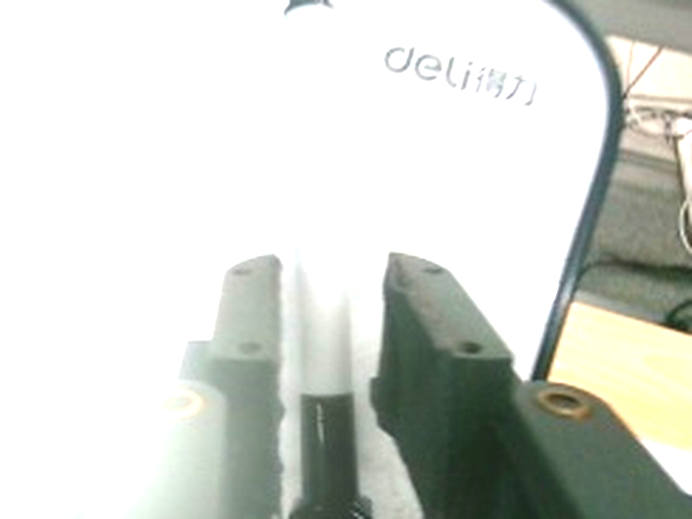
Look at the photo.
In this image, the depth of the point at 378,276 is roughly 111 mm.
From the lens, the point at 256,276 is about 93 mm away.
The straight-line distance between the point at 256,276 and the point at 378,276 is 27 mm.
